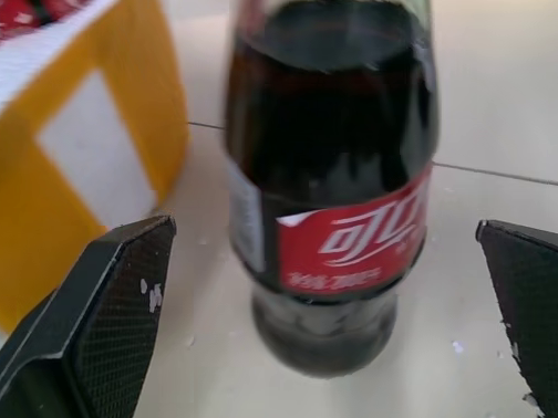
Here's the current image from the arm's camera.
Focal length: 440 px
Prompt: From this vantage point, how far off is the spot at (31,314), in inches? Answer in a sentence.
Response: The estimated depth of the spot at (31,314) from the camera is 2.4 in.

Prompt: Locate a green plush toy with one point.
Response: I'd need a view that shows the green plush toy, and this one doesn't.

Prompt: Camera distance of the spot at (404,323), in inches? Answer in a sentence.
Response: The camera's distance to the spot at (404,323) comes out to 6.5 in.

